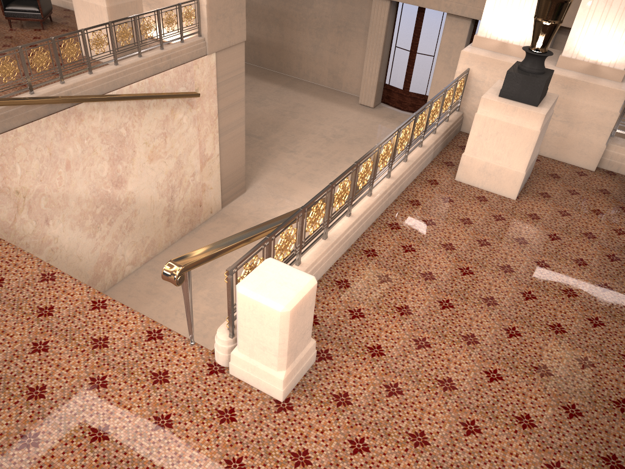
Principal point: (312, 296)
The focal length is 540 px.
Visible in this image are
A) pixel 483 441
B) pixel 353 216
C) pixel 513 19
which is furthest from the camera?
pixel 513 19

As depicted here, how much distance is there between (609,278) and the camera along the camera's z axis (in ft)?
16.2

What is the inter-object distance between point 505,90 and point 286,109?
9851mm

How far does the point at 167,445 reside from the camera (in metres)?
3.31

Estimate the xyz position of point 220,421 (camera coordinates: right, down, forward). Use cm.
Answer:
(-59, 81, 347)

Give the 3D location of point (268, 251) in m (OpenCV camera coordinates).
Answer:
(-0.30, -0.31, 3.75)

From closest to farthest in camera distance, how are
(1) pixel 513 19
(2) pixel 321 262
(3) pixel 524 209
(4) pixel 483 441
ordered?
1. (4) pixel 483 441
2. (2) pixel 321 262
3. (3) pixel 524 209
4. (1) pixel 513 19

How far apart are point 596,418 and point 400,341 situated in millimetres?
1445

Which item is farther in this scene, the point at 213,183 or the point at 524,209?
the point at 213,183

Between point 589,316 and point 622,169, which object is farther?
point 622,169

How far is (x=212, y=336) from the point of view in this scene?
26.5ft

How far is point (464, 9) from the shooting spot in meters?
12.3

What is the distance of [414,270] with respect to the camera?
4810mm

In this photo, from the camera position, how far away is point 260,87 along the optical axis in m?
15.5

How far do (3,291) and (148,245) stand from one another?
4.99 m

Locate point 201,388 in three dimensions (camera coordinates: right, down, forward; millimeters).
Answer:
(-756, 627, 3649)

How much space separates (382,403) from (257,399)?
853 millimetres

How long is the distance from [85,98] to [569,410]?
6.31 meters

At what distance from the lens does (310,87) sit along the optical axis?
1579 centimetres

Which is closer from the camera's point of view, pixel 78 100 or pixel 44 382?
pixel 44 382

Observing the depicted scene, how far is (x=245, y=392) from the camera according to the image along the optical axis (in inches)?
144

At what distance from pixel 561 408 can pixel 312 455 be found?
71.1 inches

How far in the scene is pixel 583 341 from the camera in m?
4.29
